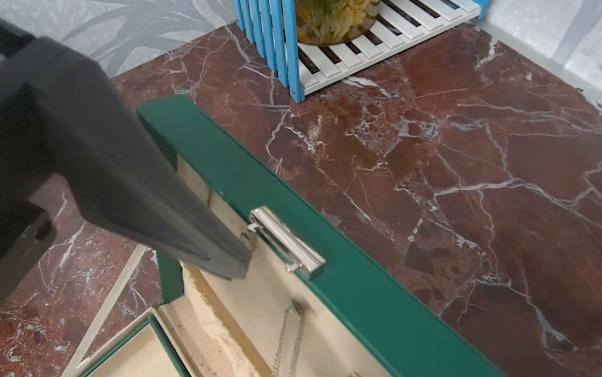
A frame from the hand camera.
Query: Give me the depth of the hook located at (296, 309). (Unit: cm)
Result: 16.2cm
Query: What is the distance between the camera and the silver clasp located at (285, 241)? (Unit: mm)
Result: 129mm
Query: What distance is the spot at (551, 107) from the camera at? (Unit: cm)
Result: 42.9cm
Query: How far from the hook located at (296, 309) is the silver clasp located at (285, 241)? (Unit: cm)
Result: 4.7cm
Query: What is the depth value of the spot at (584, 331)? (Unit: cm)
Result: 30.2cm
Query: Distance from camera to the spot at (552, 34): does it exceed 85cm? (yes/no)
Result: no
